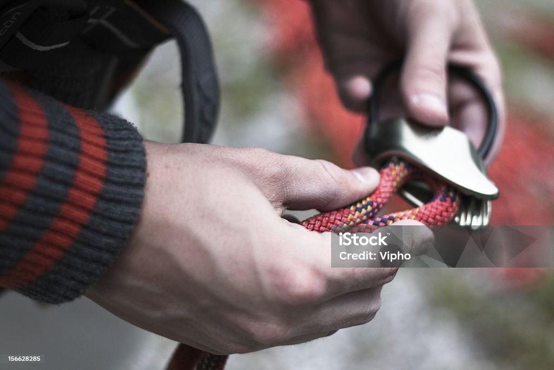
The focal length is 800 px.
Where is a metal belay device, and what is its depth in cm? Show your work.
Location: (437, 154)
Opposite edges: (372, 97), (490, 200)
Size in pixels = √((490 - 372)² + (200 - 97)²) = 157 px
Actual size ≈ 5.8 cm
Distance = focal length × actual size / size in pixels = 800 × 5.8 / 157 = 29.6 cm
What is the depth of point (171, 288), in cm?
23.6
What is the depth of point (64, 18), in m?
0.260
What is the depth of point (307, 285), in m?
0.234
